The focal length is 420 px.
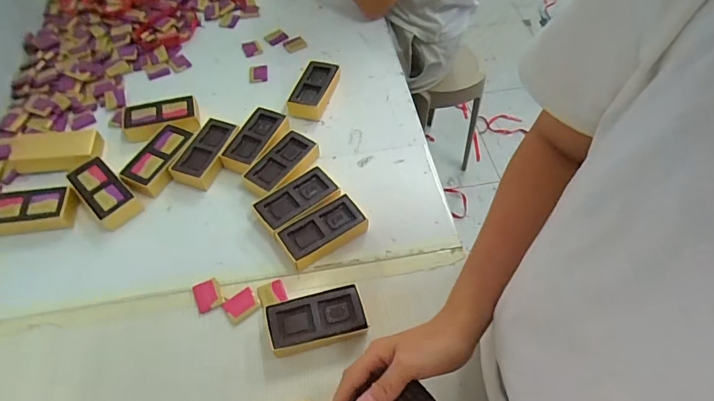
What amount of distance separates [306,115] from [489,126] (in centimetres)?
111.5

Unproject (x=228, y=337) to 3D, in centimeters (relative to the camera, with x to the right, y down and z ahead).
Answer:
(-15.7, 16.8, 51.2)

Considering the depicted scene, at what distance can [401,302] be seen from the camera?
0.536 meters

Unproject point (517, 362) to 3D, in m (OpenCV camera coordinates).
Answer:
(0.121, 0.122, 0.315)

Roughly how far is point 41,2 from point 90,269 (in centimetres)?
65.7

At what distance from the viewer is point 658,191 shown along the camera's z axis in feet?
0.668

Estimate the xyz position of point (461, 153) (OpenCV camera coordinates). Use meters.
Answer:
(0.401, -0.183, 1.610)

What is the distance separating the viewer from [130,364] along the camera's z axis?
498mm

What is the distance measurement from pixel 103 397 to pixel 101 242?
20.7 cm

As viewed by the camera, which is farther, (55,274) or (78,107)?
(78,107)

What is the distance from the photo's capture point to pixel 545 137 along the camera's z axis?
0.352 meters

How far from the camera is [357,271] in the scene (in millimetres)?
558

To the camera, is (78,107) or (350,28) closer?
(78,107)

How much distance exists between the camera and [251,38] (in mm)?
818

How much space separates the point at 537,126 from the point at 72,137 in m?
0.681

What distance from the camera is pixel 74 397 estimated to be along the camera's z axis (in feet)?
1.574

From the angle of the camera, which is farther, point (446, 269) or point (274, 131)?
point (274, 131)

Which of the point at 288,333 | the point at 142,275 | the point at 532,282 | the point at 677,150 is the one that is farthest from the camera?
the point at 142,275

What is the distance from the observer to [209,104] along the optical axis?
74.6 centimetres

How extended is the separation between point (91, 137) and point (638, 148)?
72.1cm

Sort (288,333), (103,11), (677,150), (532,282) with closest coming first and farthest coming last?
(677,150), (532,282), (288,333), (103,11)

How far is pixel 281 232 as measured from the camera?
1.841ft

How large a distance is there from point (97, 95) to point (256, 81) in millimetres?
278
